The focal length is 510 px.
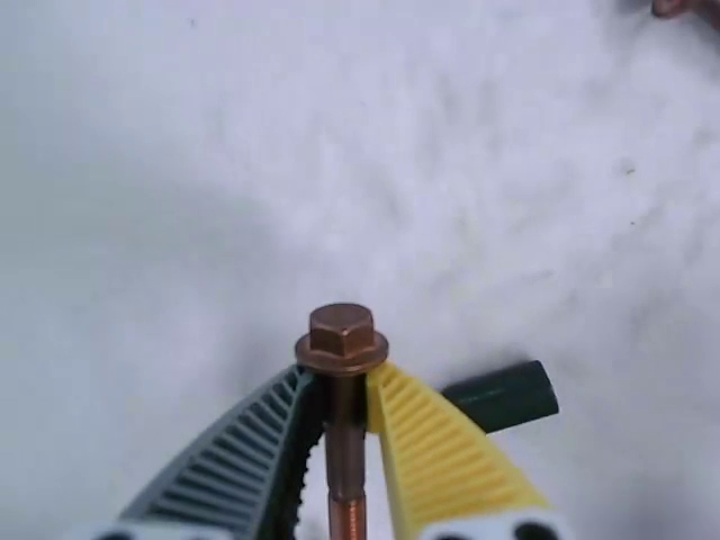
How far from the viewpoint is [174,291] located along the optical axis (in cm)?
16.1

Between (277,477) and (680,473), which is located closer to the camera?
(277,477)

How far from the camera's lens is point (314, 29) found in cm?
13.2

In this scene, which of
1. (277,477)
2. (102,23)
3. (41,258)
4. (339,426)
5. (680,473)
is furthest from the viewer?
(680,473)

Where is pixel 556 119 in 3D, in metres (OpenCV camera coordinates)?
(0.053, -0.041, 0.140)

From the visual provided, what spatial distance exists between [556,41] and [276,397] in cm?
11.3

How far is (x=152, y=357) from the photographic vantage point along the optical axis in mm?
170

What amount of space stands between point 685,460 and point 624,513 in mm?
30

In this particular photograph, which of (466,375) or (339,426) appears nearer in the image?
(339,426)

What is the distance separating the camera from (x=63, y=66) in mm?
137

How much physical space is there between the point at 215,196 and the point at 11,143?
0.192ft

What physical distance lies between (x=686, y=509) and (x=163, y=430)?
7.67 inches

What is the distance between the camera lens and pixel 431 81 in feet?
0.448

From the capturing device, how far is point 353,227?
0.152 m

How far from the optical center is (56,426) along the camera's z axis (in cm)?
18.1

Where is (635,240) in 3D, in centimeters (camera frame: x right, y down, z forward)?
(8.1, -0.9, 15.2)

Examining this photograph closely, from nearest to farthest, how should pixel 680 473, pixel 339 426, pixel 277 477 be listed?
pixel 277 477
pixel 339 426
pixel 680 473

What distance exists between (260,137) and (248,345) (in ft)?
0.222

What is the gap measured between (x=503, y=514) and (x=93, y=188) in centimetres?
13.7

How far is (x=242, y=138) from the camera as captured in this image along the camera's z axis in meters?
0.143

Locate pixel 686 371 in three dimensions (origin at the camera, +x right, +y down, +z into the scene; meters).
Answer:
(0.107, 0.033, 0.168)

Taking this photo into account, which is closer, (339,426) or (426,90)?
(339,426)

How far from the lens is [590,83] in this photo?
0.136 m
